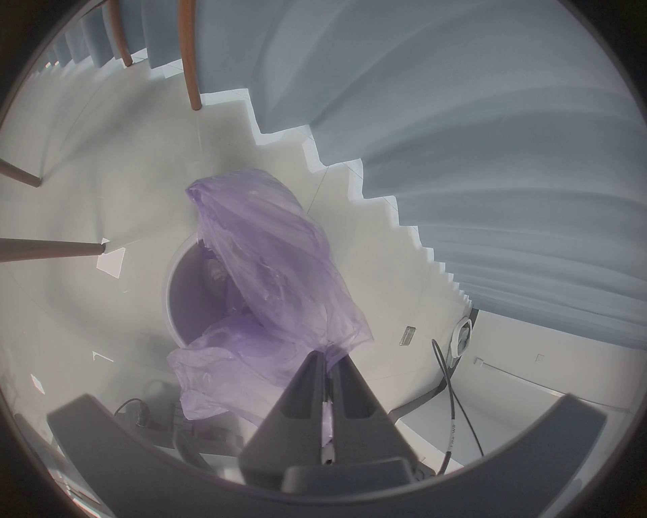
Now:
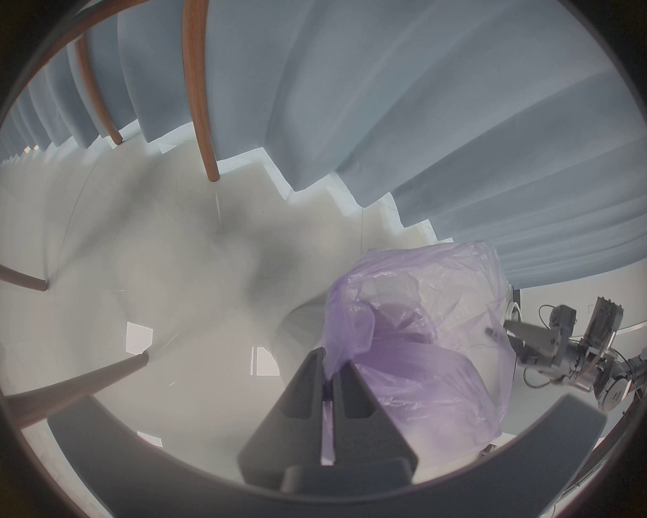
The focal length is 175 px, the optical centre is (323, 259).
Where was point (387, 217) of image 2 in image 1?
[350, 182]
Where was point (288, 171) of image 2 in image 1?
[259, 113]
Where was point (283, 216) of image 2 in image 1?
[246, 153]
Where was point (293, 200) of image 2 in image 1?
[261, 142]
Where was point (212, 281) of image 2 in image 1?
[169, 194]
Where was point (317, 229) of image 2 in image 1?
[274, 173]
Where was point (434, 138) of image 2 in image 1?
[390, 107]
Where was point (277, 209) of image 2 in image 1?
[243, 146]
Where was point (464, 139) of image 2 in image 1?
[418, 112]
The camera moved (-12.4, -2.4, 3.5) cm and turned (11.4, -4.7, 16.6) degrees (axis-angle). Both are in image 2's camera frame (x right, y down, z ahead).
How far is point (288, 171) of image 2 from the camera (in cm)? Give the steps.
Match in image 1: (259, 113)
Lens distortion: too large to triangulate
Depth by eye ≈ 35.0 cm
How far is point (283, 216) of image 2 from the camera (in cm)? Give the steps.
Match in image 1: (246, 153)
Lens distortion: too large to triangulate
Depth by eye ≈ 40.1 cm
